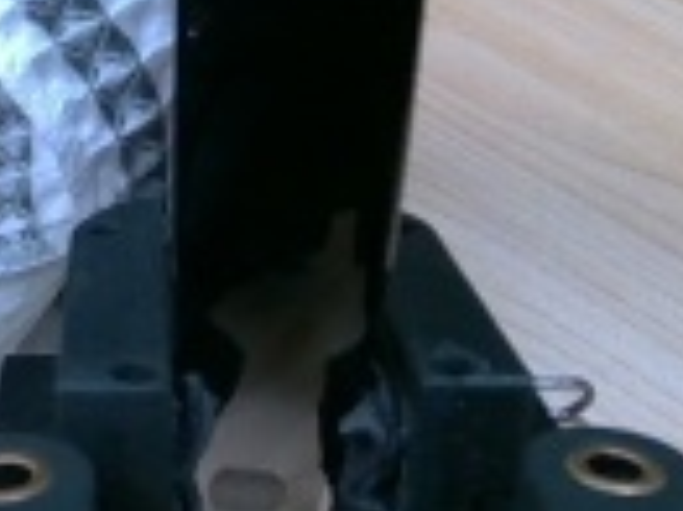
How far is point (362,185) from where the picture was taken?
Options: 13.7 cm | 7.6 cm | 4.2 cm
7.6 cm
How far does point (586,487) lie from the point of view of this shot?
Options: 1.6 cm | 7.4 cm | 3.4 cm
7.4 cm
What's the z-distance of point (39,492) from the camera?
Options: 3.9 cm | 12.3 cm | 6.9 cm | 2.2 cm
6.9 cm
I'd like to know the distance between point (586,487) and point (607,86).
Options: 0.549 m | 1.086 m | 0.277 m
0.277 m
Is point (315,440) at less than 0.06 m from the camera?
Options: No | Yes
No
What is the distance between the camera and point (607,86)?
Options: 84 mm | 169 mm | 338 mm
338 mm
